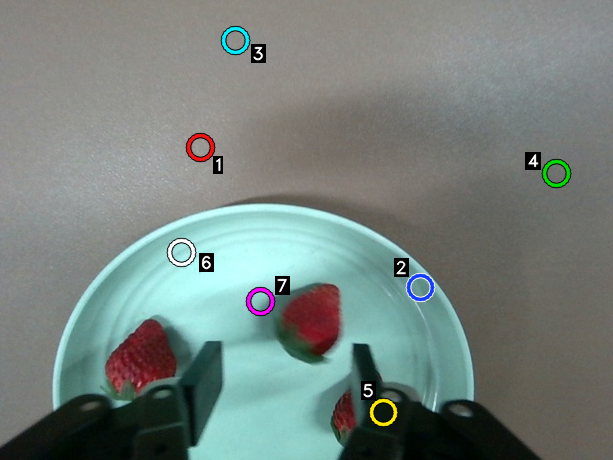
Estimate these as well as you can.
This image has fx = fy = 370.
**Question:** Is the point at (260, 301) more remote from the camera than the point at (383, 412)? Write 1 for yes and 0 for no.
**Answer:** 1

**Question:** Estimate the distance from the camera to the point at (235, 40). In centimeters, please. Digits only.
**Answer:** 16.8

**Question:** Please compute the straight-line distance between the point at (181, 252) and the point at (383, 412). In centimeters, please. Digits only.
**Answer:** 11.8

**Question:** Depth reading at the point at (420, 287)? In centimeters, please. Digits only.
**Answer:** 17.5

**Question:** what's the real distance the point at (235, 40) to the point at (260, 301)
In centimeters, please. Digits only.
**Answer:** 12.5

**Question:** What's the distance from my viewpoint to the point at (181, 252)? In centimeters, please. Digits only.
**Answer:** 17.8

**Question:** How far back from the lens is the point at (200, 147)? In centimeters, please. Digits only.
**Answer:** 17.7

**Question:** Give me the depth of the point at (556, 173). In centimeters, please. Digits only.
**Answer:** 18.8

